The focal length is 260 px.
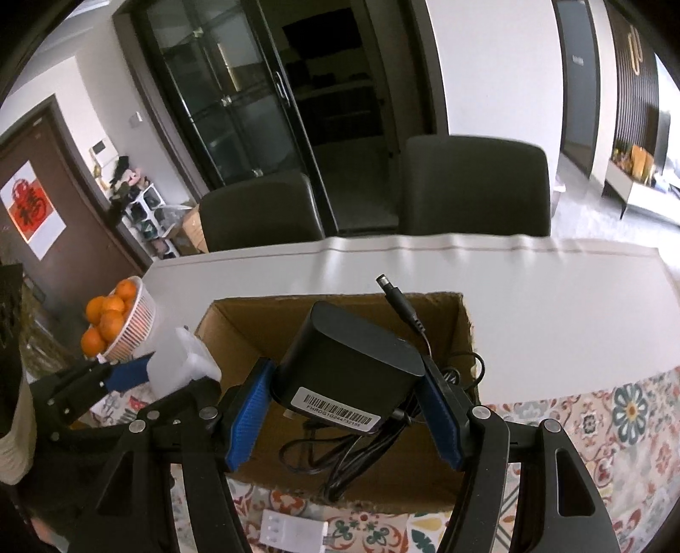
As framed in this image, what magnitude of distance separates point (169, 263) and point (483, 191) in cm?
86.7

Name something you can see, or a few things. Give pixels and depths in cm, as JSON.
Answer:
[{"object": "white adapter", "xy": [183, 362], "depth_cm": 12.4}, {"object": "black power adapter", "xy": [349, 362], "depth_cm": 9.4}, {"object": "box", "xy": [254, 314], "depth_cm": 24.6}]

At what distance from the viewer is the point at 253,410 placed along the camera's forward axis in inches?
3.35

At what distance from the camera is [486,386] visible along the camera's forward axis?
26.6cm

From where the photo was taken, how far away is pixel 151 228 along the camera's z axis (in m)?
1.488

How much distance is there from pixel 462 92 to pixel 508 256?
91.3 cm

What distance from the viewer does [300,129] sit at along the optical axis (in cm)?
116.5

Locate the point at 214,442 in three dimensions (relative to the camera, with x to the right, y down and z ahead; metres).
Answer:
(-0.040, 0.046, 0.064)

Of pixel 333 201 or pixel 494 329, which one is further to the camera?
pixel 333 201

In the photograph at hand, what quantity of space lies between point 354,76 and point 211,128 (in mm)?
1899

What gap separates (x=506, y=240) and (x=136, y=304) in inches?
29.52

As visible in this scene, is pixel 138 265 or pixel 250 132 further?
pixel 138 265

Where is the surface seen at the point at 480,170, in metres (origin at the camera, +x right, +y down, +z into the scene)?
(0.310, -0.278, 0.492)

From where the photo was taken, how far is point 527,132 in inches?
32.38

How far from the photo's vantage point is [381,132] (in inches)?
103.22

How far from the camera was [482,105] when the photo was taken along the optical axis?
0.800 metres

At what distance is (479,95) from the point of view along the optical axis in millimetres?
767

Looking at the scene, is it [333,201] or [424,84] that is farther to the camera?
[333,201]
